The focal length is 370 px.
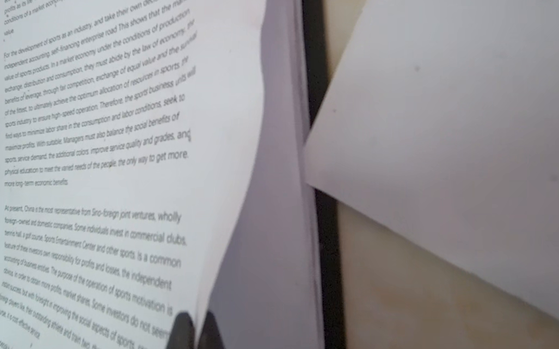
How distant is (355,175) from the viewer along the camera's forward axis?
4.55 inches

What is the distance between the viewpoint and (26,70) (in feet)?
0.577

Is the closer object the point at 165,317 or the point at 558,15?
the point at 558,15

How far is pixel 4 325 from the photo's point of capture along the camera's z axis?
0.604 ft

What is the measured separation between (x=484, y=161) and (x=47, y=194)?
0.584 feet

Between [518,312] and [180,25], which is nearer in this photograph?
[518,312]

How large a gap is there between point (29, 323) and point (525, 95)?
0.218 meters

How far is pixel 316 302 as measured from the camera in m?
0.119

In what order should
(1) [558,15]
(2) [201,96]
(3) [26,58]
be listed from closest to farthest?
(1) [558,15]
(2) [201,96]
(3) [26,58]

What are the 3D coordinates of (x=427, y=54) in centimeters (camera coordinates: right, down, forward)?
(3.8, -3.1, 10.7)

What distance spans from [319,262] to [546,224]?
0.177ft

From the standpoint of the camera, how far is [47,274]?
0.546 ft

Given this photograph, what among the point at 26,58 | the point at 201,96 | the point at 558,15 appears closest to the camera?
the point at 558,15

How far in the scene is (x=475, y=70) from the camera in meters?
0.104

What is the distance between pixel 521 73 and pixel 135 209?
12.7cm

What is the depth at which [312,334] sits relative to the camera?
11.8 cm

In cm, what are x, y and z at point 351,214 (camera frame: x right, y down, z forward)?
(1.9, 1.0, 11.7)

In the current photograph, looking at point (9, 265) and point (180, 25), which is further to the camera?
point (9, 265)

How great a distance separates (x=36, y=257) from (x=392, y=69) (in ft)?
0.590

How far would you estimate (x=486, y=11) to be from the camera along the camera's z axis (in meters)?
0.102

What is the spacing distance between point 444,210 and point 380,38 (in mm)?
47

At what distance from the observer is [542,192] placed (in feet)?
0.332

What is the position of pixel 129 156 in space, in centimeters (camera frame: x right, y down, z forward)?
(-6.3, -0.6, 14.3)
